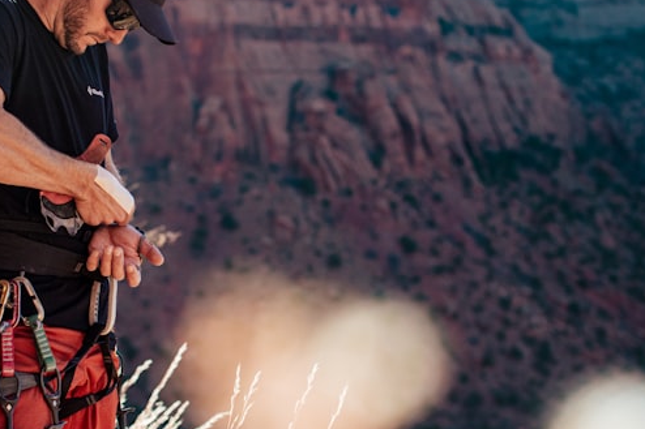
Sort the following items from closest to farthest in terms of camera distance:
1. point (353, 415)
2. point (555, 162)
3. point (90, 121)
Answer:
point (90, 121)
point (353, 415)
point (555, 162)

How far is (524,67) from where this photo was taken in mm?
37953

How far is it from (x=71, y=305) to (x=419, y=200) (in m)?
28.9

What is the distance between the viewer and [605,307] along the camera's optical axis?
29.3 m

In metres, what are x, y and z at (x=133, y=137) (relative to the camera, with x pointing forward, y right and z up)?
(30.88, -6.09, 2.48)

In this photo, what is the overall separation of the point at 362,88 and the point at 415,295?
851cm

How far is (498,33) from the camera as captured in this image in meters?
38.5

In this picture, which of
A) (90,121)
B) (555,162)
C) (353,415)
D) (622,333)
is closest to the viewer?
(90,121)

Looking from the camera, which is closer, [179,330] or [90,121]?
[90,121]

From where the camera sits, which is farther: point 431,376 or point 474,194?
point 474,194

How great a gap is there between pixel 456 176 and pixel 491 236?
9.22 feet

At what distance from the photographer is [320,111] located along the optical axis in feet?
104

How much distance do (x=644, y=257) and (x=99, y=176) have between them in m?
31.8

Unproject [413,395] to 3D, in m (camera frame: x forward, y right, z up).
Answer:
(24.77, 2.37, -4.74)

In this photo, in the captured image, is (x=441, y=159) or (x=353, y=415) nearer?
(x=353, y=415)

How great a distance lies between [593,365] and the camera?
27.0 metres

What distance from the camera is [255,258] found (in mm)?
27584

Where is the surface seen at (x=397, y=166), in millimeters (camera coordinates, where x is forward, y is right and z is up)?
(31786, 2510, 1608)

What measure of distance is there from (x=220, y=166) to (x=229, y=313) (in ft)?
20.0

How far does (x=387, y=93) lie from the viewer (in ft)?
108

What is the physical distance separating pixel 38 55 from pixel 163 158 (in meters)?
28.5

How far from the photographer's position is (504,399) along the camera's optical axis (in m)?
25.4

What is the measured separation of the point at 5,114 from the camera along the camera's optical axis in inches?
88.2
